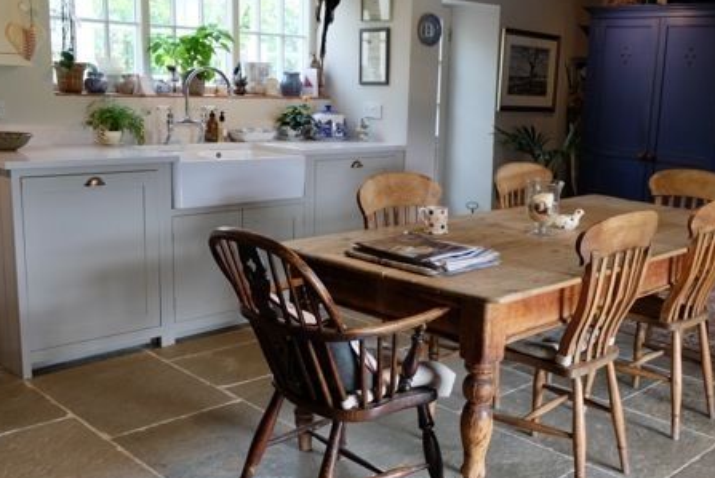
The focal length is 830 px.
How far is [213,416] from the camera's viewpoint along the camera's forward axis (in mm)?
3262

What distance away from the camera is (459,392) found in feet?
11.6

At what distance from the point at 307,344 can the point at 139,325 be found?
2008 mm

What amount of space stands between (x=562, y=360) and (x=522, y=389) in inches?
43.8

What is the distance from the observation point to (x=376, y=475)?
2556mm

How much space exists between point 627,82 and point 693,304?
3452 millimetres

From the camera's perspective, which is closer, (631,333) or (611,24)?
(631,333)

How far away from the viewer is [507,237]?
9.83 feet

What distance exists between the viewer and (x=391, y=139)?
5.21m

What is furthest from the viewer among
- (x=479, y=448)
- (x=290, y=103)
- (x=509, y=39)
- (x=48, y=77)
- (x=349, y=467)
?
(x=509, y=39)

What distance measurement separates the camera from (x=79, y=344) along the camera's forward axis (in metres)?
3.81

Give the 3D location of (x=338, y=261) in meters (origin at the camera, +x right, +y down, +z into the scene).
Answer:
(-0.06, 0.07, 2.56)

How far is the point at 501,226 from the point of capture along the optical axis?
3.20 metres

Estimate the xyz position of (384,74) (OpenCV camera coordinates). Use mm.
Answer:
(171, -1022, 5150)

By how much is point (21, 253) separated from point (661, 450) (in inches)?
106

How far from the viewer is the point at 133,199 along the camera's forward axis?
151 inches

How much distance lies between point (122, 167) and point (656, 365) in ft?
8.78

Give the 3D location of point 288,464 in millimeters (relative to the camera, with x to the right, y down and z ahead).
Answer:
(-236, 778, 2856)

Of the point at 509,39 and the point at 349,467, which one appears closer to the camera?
the point at 349,467

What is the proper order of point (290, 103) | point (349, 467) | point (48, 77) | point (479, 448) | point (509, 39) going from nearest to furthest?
1. point (479, 448)
2. point (349, 467)
3. point (48, 77)
4. point (290, 103)
5. point (509, 39)

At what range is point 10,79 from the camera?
13.5 ft

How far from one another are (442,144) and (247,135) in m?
2.36
